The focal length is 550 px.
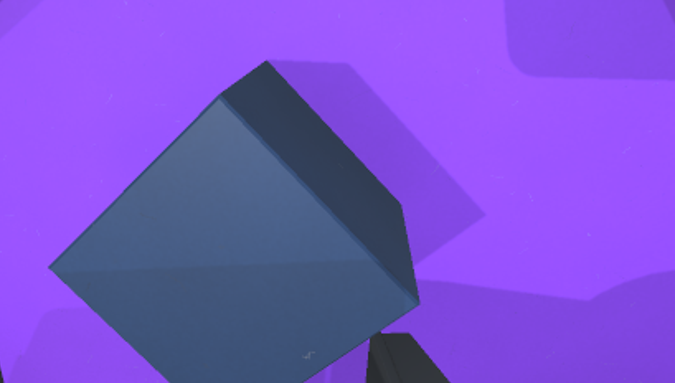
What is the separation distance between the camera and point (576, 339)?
13.0 cm

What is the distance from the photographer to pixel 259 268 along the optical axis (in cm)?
8.1

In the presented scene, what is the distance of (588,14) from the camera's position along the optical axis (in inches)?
4.23

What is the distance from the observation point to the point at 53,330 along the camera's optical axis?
5.35 inches

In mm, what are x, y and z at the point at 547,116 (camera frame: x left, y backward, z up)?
(-39, -114, 14)

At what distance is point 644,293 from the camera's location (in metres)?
0.12

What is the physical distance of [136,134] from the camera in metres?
0.12

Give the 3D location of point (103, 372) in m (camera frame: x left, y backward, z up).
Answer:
(0.063, -0.139, -0.049)

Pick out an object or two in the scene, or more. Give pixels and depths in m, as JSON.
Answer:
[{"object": "block", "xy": [246, 253], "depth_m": 0.080}]

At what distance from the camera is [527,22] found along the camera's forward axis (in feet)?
0.35

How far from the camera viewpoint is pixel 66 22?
109mm
